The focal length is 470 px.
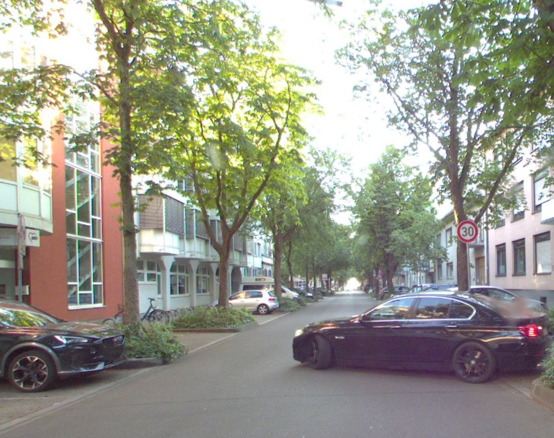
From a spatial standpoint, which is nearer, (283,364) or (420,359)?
(420,359)

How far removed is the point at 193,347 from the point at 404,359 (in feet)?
24.7

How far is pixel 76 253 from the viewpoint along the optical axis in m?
21.7

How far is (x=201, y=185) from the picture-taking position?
785 inches

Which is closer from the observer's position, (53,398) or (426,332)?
(426,332)

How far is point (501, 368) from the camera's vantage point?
21.0ft

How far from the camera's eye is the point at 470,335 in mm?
6764

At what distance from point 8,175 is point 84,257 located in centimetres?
677

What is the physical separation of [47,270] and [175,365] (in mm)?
10906

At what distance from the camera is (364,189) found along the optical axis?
31034 millimetres

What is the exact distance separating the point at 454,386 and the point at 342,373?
2157 mm

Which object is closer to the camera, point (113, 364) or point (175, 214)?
point (113, 364)

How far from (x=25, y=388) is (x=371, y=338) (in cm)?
558

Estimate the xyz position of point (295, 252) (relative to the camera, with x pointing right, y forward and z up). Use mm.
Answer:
(2014, 42559, -2859)

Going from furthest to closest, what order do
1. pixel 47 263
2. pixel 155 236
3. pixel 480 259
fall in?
pixel 480 259
pixel 155 236
pixel 47 263

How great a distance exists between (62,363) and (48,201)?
10.4 metres

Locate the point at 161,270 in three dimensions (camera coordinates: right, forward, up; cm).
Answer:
(-613, 2967, -302)

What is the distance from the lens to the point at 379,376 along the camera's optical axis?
7441 millimetres

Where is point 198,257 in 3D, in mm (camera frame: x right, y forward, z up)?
(-4422, 31559, -2466)

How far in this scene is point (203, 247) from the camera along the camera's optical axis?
32681mm

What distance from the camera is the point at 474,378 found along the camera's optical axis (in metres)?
6.68

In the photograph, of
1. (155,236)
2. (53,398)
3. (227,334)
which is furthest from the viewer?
(155,236)

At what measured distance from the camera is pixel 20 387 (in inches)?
337
